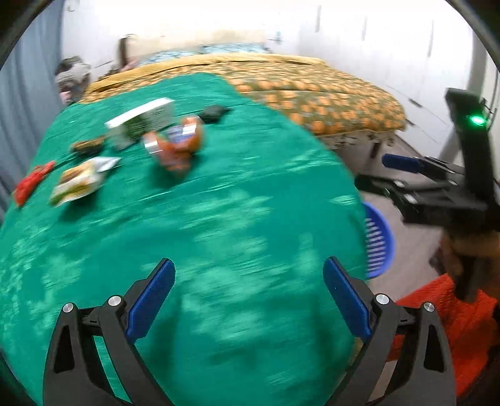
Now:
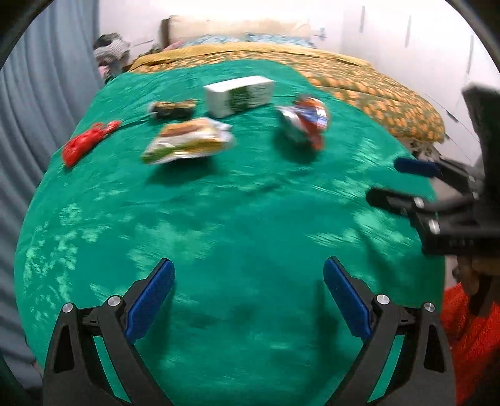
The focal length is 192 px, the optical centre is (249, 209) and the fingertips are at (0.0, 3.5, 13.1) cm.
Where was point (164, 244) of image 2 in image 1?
[59, 271]
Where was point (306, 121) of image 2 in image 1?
[170, 144]
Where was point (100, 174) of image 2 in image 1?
[36, 213]
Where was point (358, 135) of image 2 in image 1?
[258, 140]
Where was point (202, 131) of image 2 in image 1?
[81, 174]
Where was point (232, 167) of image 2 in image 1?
[108, 201]
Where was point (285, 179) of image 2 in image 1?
[141, 209]
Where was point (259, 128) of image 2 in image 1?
[147, 155]
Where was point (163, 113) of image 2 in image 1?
[80, 152]
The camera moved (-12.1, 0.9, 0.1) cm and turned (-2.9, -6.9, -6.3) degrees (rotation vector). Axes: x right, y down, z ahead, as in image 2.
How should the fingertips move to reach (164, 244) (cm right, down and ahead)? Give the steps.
In image 1: (59, 271)
Lens distortion: too large to triangulate
Depth by eye: about 13.9 cm
Right of the camera: about -6.7 cm
Down from the camera: about 2.8 cm
From the fingertips = (right, down, depth) - fingertips = (-6.7, 2.8, 13.9) - (0.0, 3.5, 13.1) = (-6.7, -0.7, 0.8) cm
Between the fingers? no
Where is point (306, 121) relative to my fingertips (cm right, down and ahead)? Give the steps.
In image 1: (170, 144)
Lens distortion: too large to triangulate
Depth by eye: about 19.7 cm
Right of the camera: about 6.6 cm
Down from the camera: about -10.2 cm
From the fingertips = (right, down, depth) - fingertips = (6.6, -10.2, 19.7) - (0.0, 3.5, 13.1) = (6.6, -13.7, 6.6) cm
Between the fingers? no
